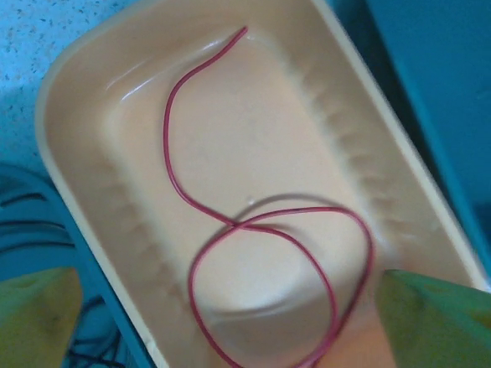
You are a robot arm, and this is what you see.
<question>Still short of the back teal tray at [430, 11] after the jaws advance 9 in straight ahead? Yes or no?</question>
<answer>No</answer>
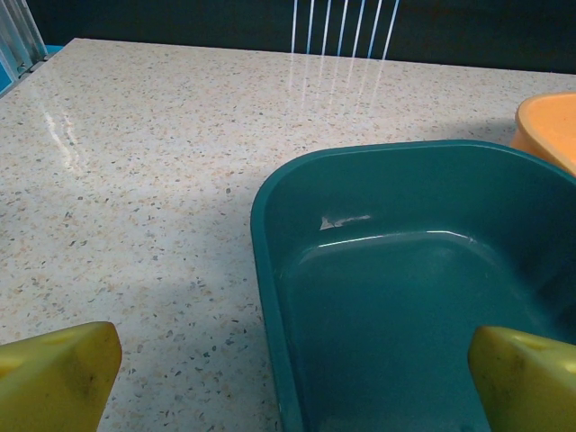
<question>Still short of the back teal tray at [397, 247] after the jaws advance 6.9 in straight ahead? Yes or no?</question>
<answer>No</answer>
